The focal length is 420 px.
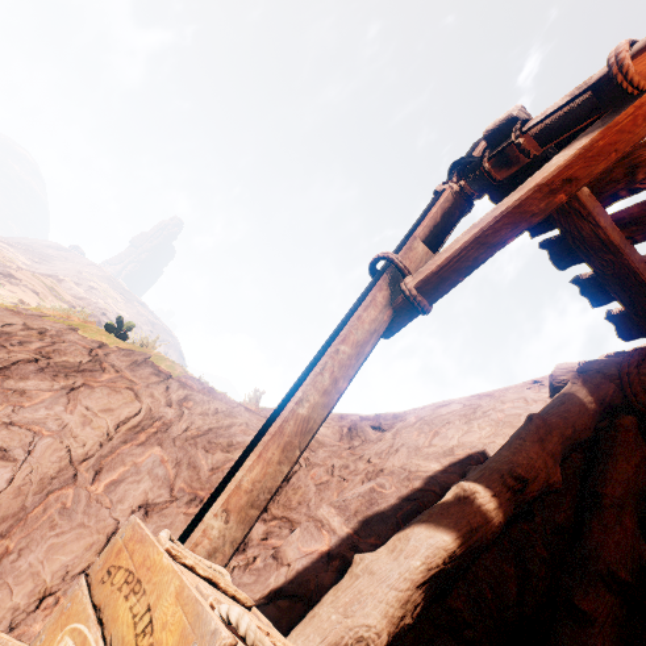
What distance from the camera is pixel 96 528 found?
315 cm

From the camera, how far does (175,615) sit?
4.09 ft

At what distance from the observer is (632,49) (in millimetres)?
2326

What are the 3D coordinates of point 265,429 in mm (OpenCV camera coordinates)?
(-352, 636, 2494)

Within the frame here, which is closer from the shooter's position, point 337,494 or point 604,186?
point 604,186

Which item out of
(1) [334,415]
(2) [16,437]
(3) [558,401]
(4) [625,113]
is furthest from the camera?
(1) [334,415]

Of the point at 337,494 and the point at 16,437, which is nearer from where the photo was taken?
the point at 16,437

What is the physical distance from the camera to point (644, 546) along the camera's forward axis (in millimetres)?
3201

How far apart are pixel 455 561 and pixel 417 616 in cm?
37

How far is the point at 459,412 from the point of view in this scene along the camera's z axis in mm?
6304

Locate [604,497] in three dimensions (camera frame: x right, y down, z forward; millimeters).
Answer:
(2144, 1342, 3337)

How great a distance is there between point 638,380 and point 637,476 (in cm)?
76

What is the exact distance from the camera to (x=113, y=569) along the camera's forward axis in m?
1.67

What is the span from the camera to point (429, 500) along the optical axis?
10.3 ft

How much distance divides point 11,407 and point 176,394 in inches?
67.3

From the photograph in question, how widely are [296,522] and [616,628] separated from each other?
2.54 meters

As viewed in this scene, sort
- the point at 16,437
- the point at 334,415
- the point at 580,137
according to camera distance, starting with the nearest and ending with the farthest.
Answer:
the point at 580,137
the point at 16,437
the point at 334,415

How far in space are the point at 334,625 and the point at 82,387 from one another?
10.5 feet

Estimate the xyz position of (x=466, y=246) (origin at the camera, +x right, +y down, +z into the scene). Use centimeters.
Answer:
(88, -47, 265)

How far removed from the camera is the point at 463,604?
2.79m

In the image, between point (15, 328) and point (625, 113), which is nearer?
point (625, 113)

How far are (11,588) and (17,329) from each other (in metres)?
2.66

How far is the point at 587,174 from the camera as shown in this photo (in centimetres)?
243
